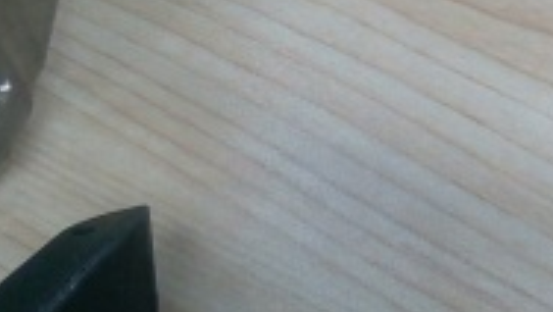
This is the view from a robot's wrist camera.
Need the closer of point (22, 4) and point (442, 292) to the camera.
Point (442, 292) is closer.

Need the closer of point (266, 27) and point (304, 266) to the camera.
Point (304, 266) is closer.

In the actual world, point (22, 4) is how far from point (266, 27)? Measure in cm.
Just about 5.3 cm.

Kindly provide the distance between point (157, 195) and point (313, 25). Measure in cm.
Best guess: 4.8 cm.

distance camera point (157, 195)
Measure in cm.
I'd say 11.7 cm.

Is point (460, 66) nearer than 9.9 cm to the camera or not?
No

